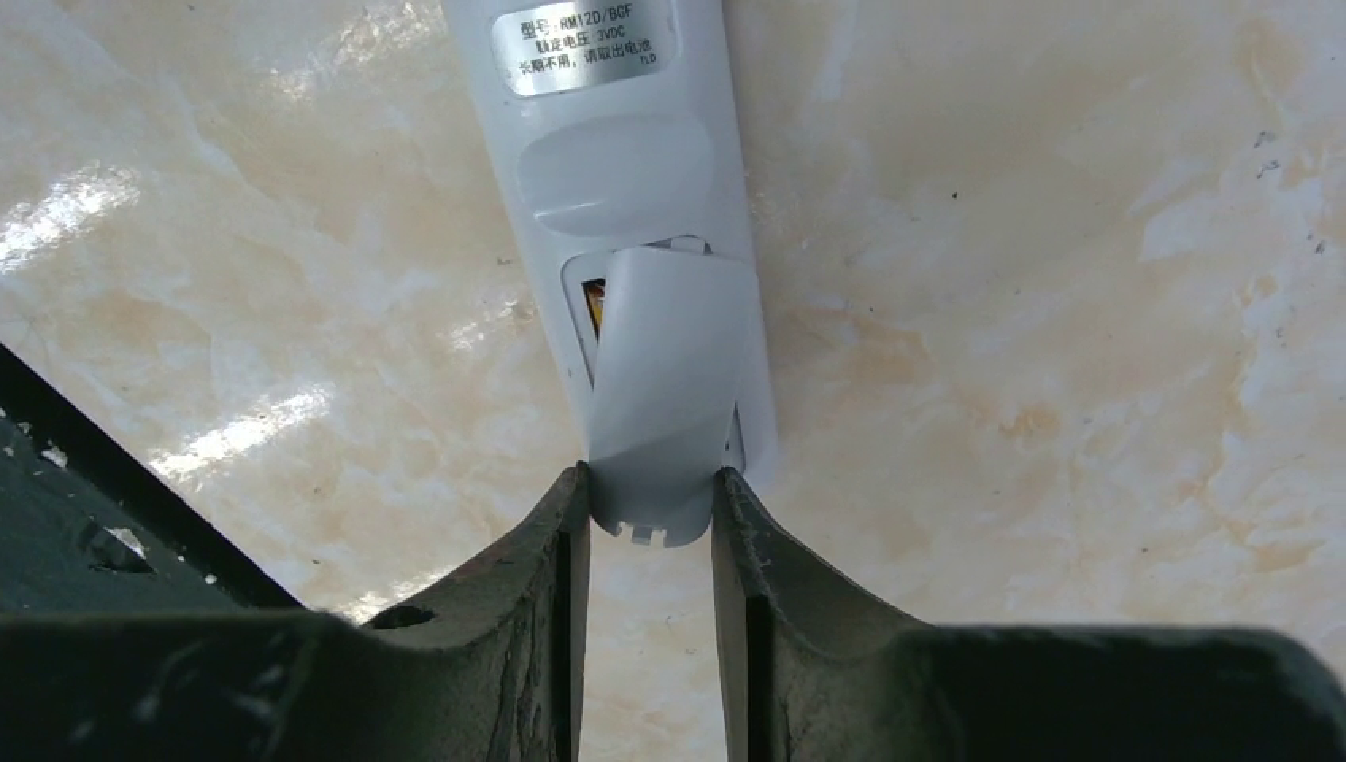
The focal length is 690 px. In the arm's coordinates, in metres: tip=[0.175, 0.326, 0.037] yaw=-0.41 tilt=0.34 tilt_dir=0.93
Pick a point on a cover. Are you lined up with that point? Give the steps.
Cover: at (669, 381)
Where the gripper would land: (655, 480)
Error right in the image ≈ 0.003 m
Error up in the image ≈ 0.029 m
Image right, in the arm's axes = (cos(yaw), sin(yaw)) = (cos(-0.41), sin(-0.41)) = (0.917, -0.399)
Image up, in the arm's axes = (-sin(yaw), cos(yaw)) = (0.399, 0.917)
Move = error right × image right + error up × image up = 0.003 × (0.917, -0.399) + 0.029 × (0.399, 0.917) = (0.014, 0.025) m
New position = tip + move = (0.175, 0.326) + (0.014, 0.025) = (0.189, 0.351) m
Length of the move = √(0.014² + 0.025²) = 0.029 m
Lined up (within 0.02 m)? 0.029 ≥ 0.02, so no
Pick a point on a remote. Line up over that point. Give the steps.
Remote: at (611, 177)
Where the gripper would land: (655, 480)
Error right in the image ≈ -0.007 m
Error up in the image ≈ 0.066 m
Image right, in the arm's axes = (cos(yaw), sin(yaw)) = (cos(-0.41), sin(-0.41)) = (0.917, -0.399)
Image up, in the arm's axes = (-sin(yaw), cos(yaw)) = (0.399, 0.917)
Move = error right × image right + error up × image up = -0.007 × (0.917, -0.399) + 0.066 × (0.399, 0.917) = (0.020, 0.063) m
New position = tip + move = (0.175, 0.326) + (0.020, 0.063) = (0.195, 0.389) m
Length of the move = √(0.020² + 0.063²) = 0.066 m
Lined up before moving (within 0.02 m)? 0.066 ≥ 0.02, so no
